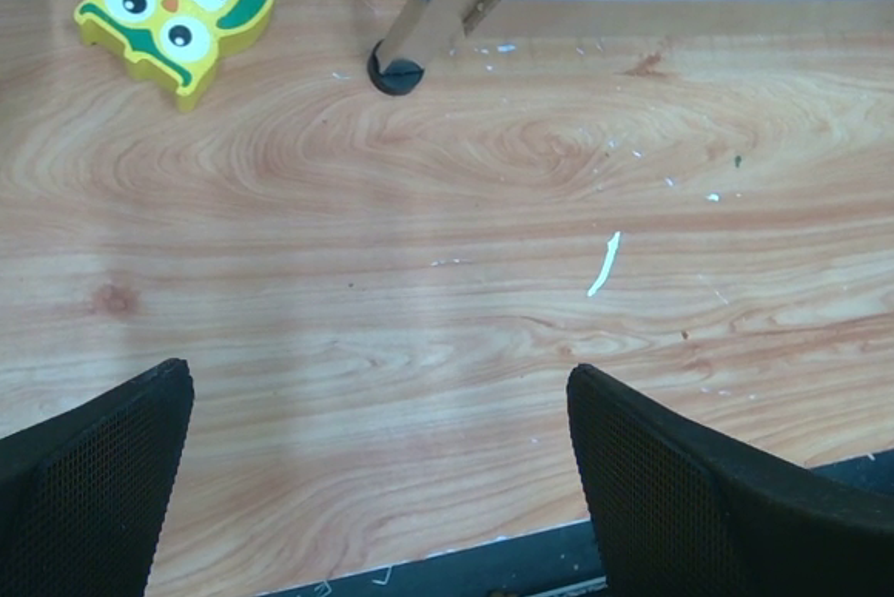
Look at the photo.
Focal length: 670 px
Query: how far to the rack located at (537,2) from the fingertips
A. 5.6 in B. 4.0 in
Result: A
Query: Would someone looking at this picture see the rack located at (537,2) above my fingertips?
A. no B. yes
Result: B
